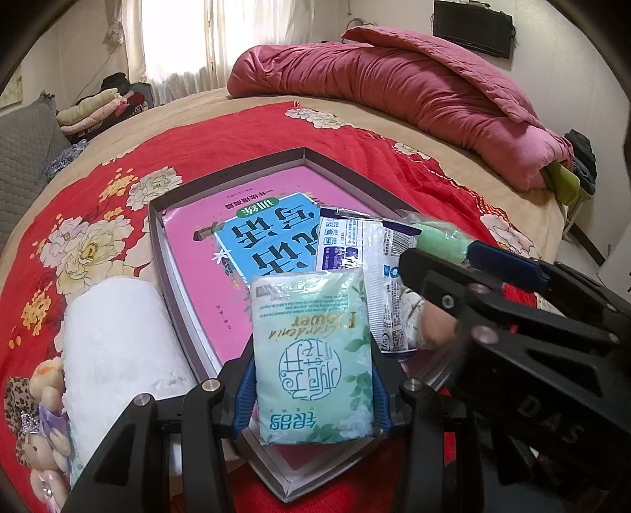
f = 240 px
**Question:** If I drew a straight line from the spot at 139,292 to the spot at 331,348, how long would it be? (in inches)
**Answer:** about 4.7 inches

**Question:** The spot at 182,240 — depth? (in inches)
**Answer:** about 8.8 inches

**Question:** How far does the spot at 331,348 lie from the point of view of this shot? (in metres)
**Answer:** about 0.092 metres

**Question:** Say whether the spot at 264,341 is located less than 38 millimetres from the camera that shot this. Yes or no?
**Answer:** no

